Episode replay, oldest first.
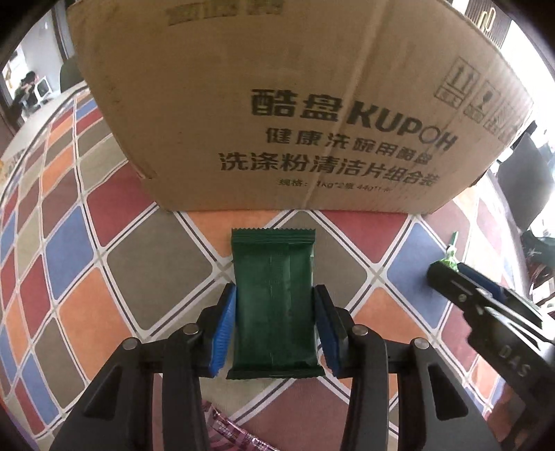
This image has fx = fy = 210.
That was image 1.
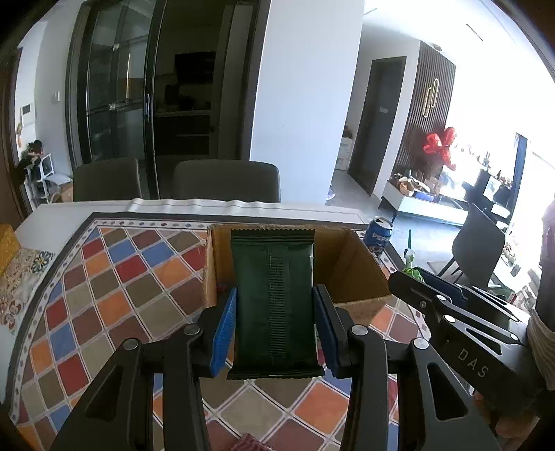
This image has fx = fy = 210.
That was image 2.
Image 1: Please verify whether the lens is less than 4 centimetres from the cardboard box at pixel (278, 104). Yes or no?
No
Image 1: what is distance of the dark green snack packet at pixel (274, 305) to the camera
From the lens, the dark green snack packet at pixel (274, 305) is about 11.0 centimetres away.
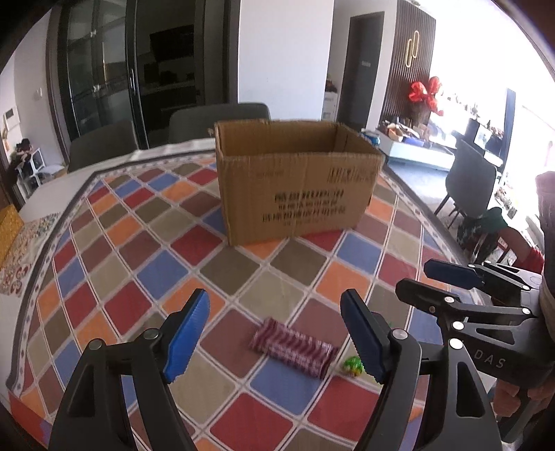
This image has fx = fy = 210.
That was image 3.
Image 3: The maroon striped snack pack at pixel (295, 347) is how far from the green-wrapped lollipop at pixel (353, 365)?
The green-wrapped lollipop at pixel (353, 365) and the maroon striped snack pack at pixel (295, 347) sit about 7.0 centimetres from each other.
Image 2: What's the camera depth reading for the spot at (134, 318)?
The camera is separated from the spot at (134, 318) by 29.9 centimetres.
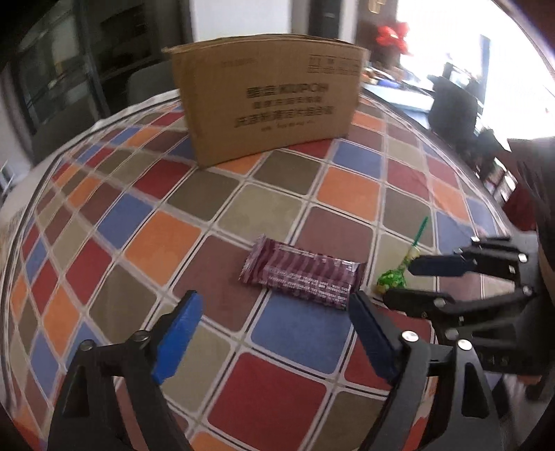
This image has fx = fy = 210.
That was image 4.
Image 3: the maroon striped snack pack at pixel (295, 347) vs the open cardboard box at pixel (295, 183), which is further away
Of the maroon striped snack pack at pixel (295, 347) and the open cardboard box at pixel (295, 183), the camera is farther from the open cardboard box.
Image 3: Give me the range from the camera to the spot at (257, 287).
The spot at (257, 287) is at a depth of 27.9 centimetres.
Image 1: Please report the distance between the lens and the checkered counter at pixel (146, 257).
By my estimate, the checkered counter at pixel (146, 257) is 12.8 centimetres from the camera.
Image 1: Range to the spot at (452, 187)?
By my estimate, the spot at (452, 187) is 11.2 centimetres from the camera.
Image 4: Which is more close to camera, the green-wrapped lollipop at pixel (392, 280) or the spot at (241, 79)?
Depth-wise, of the green-wrapped lollipop at pixel (392, 280) and the spot at (241, 79), the nearer is the green-wrapped lollipop at pixel (392, 280).
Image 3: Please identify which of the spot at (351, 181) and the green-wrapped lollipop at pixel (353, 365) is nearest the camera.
From the camera's viewpoint, the closer of the spot at (351, 181) and the green-wrapped lollipop at pixel (353, 365) is the green-wrapped lollipop at pixel (353, 365).
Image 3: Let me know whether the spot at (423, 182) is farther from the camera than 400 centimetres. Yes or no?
No
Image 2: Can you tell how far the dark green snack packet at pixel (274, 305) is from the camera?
The dark green snack packet at pixel (274, 305) sits 11.2 centimetres from the camera.
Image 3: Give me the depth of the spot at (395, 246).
Looking through the camera, the spot at (395, 246) is about 34.2 centimetres away.
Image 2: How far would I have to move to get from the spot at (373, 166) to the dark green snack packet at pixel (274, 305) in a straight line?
The distance of the spot at (373, 166) from the dark green snack packet at pixel (274, 305) is about 326.2 centimetres.
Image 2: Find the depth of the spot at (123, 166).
The spot at (123, 166) is at a depth of 64.8 centimetres.
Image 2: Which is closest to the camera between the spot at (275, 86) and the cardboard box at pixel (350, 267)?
In the comparison between the spot at (275, 86) and the cardboard box at pixel (350, 267), the closer to the camera is the cardboard box at pixel (350, 267).
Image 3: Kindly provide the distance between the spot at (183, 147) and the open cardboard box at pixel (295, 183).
The estimated distance from the open cardboard box at pixel (295, 183) to the spot at (183, 147) is 51.6 centimetres.
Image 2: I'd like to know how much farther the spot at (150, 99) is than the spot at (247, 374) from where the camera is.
The depth of the spot at (150, 99) exceeds that of the spot at (247, 374) by 93.8 centimetres.
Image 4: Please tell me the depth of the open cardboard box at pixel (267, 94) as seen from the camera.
The picture puts the open cardboard box at pixel (267, 94) at a depth of 19.3 centimetres.
